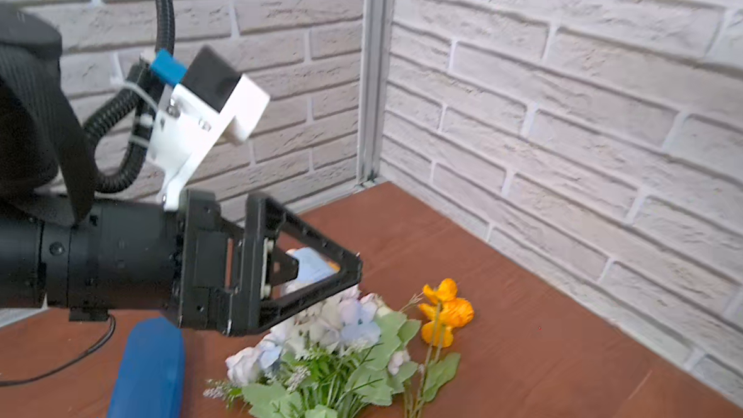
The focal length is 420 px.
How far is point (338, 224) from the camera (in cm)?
70.6
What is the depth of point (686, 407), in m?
0.477
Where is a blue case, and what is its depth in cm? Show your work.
Pixel: (146, 397)
Endpoints: (114, 389), (180, 406)
Size in pixels = √((180 − 114)² + (406 − 389)²) = 68 px
Physical size ≈ 6.2 cm
Depth = focal length × physical size / size in pixels = 420 × 6.2 / 68 = 38.3 cm
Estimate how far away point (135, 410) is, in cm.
38.6
